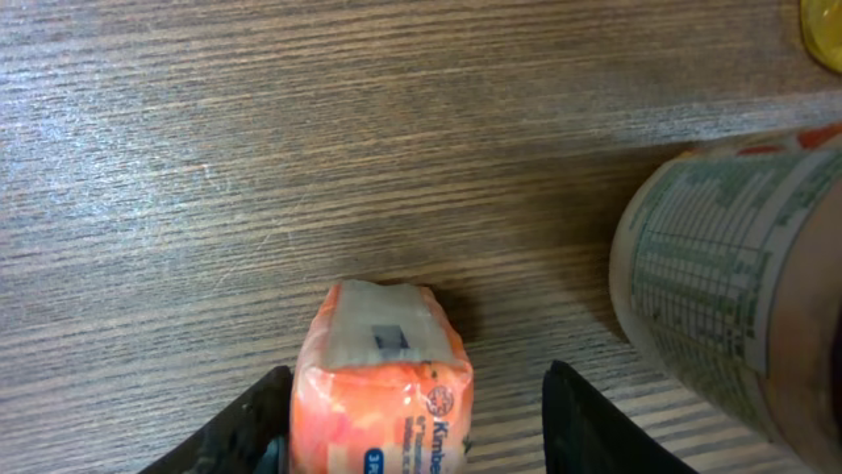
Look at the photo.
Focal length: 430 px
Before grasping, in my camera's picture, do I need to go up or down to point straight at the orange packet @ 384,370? up
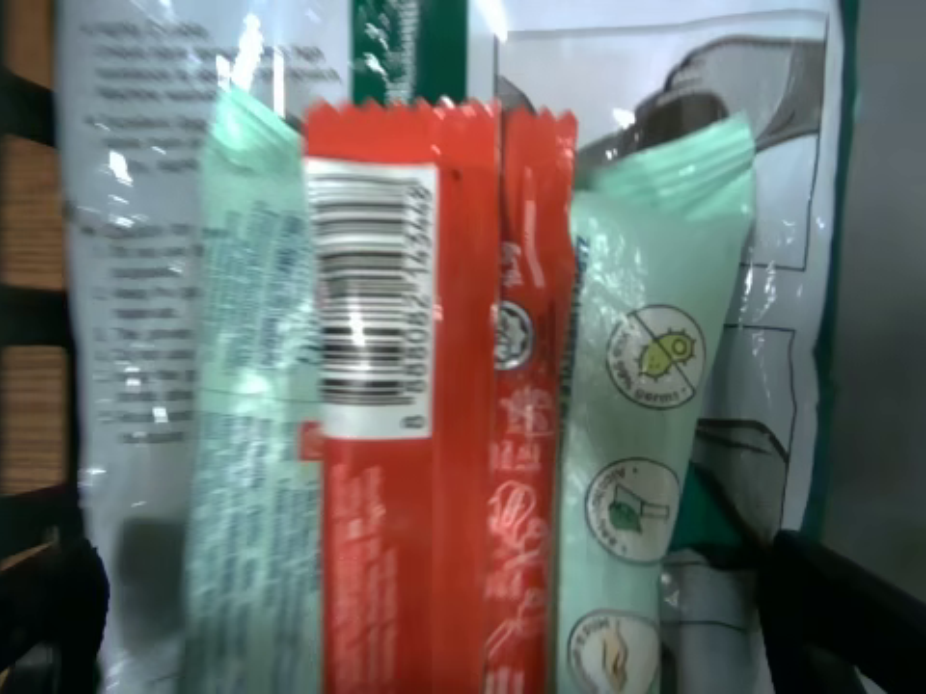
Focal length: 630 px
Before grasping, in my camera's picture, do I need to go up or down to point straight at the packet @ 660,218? up
